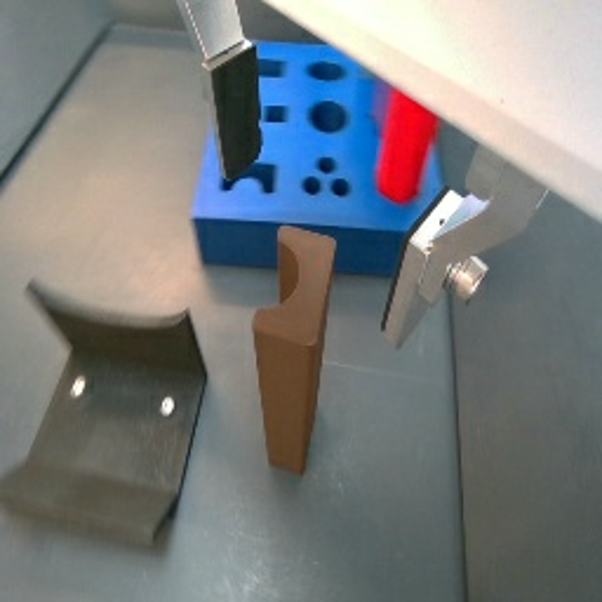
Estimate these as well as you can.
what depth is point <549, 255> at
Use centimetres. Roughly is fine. 28
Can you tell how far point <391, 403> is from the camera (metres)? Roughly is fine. 0.30
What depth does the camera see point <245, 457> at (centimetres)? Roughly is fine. 28
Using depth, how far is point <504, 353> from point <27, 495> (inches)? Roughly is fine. 14
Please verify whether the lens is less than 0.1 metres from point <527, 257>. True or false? False.
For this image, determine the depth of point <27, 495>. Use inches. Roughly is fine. 9
